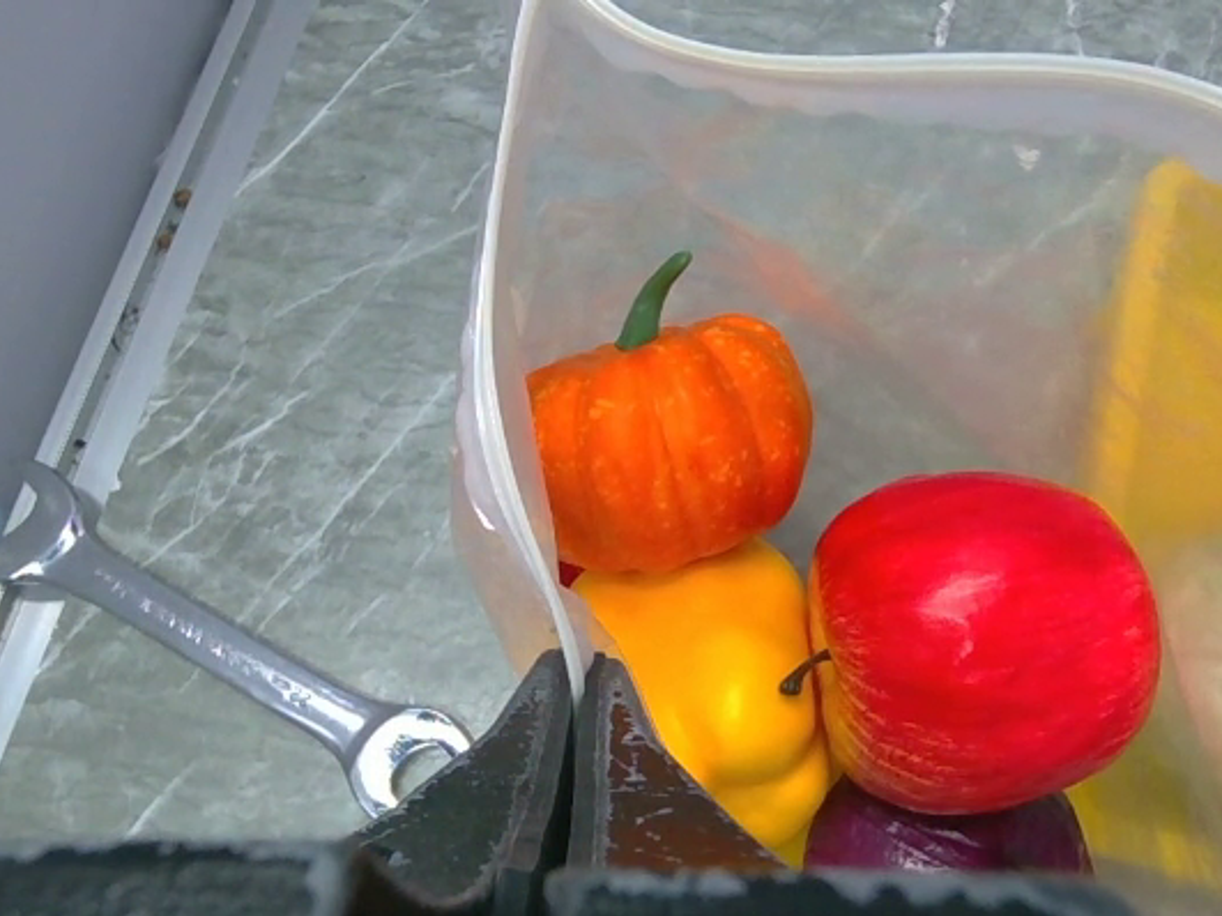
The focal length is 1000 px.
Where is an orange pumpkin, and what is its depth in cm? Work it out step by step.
Pixel: (670, 413)
Opposite edges: (591, 350), (744, 537)
Size in the image = √((744 − 591)² + (537 − 350)²) = 242 px
Actual size ≈ 5.8 cm
Distance = focal length × actual size / size in the image = 1000 × 5.8 / 242 = 24.0 cm
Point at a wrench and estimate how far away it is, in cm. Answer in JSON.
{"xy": [47, 558], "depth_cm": 36.7}
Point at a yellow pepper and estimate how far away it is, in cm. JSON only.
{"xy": [703, 622], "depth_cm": 23.9}
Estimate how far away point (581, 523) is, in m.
0.24
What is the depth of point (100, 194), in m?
0.42
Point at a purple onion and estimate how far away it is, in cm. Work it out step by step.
Pixel: (866, 834)
Opposite edges: (814, 823), (1081, 833)
Size in the image = √((1081 − 814)² + (833 − 823)²) = 267 px
Actual size ≈ 6.6 cm
Distance = focal length × actual size / size in the image = 1000 × 6.6 / 267 = 24.7 cm
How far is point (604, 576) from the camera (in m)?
0.26
